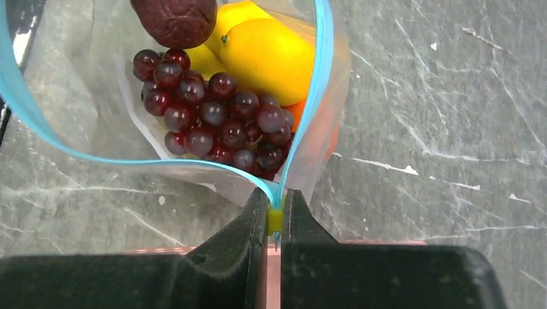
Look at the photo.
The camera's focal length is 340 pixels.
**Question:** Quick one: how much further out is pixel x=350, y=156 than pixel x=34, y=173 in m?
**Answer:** 0.099 meters

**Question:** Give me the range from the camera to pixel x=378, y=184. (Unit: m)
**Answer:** 0.409 meters

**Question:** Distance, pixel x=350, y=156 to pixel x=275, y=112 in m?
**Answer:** 0.181 meters

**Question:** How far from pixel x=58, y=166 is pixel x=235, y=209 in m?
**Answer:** 0.162 meters

